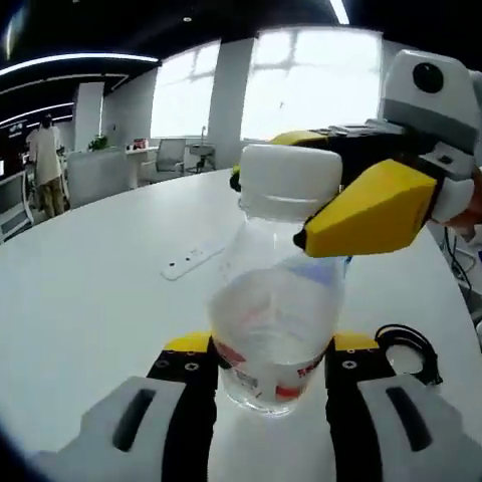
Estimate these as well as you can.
The overall length of the white cap works out to 2.9 cm.
The estimated depth of the white cap from the camera is 5.7 cm.
To fit around the white cap, the fingers should spread 2.1 cm.
